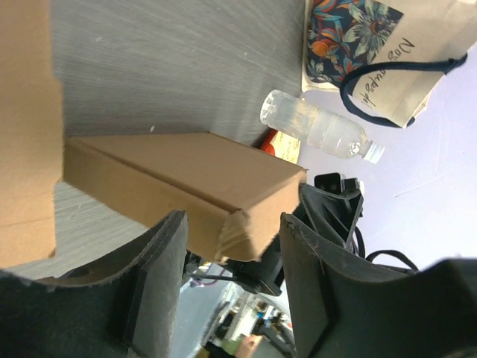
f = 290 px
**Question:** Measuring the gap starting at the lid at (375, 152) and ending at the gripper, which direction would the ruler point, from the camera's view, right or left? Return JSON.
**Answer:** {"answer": "left"}

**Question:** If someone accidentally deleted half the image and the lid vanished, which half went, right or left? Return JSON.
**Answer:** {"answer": "right"}

